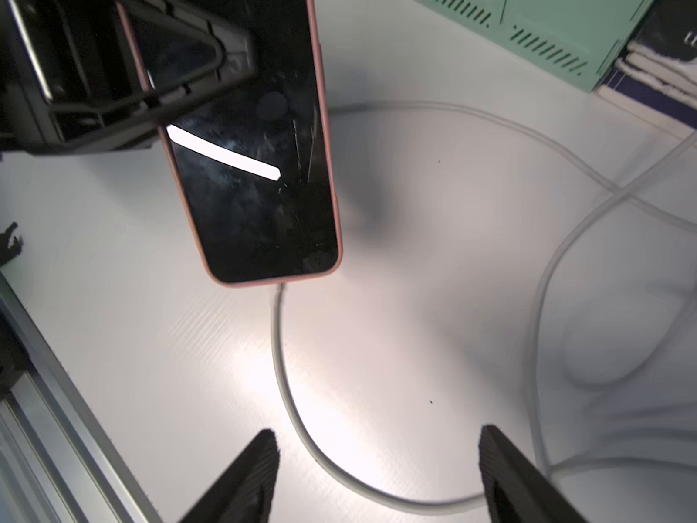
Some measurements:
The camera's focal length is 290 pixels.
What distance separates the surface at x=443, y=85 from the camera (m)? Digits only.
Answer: 0.248
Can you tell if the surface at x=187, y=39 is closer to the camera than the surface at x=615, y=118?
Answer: yes
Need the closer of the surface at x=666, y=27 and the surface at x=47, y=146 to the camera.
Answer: surface at x=47, y=146
